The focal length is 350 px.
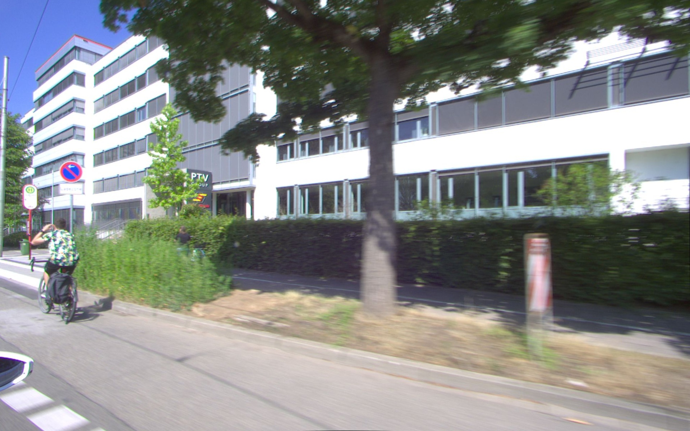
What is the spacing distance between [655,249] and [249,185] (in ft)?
71.7

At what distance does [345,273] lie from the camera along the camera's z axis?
32.9 ft

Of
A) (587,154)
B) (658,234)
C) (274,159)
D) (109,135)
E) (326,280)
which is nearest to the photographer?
(658,234)

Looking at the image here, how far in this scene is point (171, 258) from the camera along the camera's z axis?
8.18 m

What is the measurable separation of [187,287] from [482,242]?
6055mm

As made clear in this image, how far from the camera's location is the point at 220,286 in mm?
6959

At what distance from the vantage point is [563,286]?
22.2 feet

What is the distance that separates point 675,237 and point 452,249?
3.75 meters

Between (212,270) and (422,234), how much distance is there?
4796mm

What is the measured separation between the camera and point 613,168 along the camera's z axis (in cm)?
1269

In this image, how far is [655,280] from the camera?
625cm

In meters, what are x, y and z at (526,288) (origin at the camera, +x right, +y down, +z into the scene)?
(3.67, 1.30, 7.16)

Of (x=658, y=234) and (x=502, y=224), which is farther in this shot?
(x=502, y=224)

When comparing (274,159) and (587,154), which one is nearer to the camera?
(587,154)

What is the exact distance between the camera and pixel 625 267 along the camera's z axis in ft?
20.3

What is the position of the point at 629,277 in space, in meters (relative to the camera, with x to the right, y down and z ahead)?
(4.95, 0.93, 6.15)

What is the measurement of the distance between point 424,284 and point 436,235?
119cm

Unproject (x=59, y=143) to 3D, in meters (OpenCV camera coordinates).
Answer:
(-36.63, -9.61, 45.12)

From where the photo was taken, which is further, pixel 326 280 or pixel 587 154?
pixel 587 154

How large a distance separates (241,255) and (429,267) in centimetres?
720

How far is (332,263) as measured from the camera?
10155mm

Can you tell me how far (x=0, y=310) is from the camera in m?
6.66

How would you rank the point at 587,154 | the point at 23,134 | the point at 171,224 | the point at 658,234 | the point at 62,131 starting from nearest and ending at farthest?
the point at 658,234, the point at 587,154, the point at 171,224, the point at 23,134, the point at 62,131
